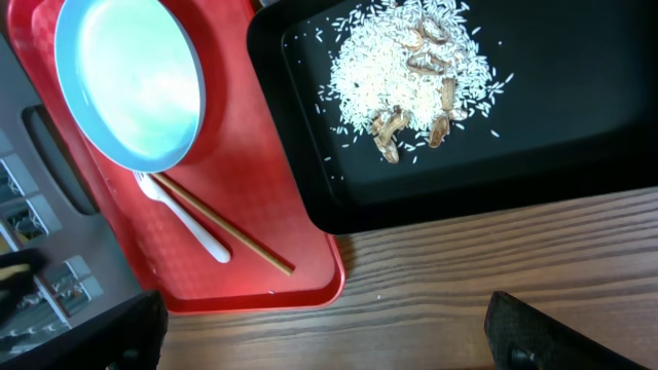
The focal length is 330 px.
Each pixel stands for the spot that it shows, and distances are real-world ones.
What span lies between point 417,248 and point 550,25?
0.649 ft

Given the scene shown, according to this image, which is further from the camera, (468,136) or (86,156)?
(86,156)

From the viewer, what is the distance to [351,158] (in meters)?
0.30

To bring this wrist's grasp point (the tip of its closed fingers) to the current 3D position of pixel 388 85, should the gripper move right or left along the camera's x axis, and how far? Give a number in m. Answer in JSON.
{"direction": "right", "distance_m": 0.049}

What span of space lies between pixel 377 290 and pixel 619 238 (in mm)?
203

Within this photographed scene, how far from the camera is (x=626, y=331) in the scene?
27.0 cm

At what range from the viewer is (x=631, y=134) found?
0.735 ft

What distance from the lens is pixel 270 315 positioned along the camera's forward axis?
404mm

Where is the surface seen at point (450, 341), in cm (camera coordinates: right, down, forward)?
(12.5, 15.7, 33.0)

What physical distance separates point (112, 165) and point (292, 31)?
0.28 meters

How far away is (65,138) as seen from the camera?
15.77 inches

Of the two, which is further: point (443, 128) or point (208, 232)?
point (208, 232)

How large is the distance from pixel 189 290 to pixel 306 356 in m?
0.17

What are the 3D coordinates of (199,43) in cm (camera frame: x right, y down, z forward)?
(-11.7, -13.1, 30.9)

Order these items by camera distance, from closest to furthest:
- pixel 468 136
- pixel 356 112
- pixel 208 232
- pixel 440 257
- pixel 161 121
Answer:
pixel 468 136
pixel 356 112
pixel 440 257
pixel 161 121
pixel 208 232

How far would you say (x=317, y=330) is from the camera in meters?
0.39

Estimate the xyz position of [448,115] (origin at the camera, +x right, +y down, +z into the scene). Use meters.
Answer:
(0.095, -0.053, 0.256)

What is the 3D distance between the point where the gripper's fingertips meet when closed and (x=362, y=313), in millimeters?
283

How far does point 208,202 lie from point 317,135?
6.20 inches

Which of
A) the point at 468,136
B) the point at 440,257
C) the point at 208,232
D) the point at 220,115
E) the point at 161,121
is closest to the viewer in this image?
the point at 468,136

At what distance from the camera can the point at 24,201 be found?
378 mm

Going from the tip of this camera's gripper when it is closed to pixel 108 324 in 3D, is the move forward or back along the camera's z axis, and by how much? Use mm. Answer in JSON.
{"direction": "back", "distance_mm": 24}

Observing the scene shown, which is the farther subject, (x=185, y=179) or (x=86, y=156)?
(x=86, y=156)

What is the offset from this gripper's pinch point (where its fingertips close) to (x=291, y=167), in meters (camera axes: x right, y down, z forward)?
(-0.029, -0.049, 0.186)

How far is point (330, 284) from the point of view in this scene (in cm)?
35.1

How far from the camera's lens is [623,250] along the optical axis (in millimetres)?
251

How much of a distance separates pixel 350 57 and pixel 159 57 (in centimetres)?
19.2
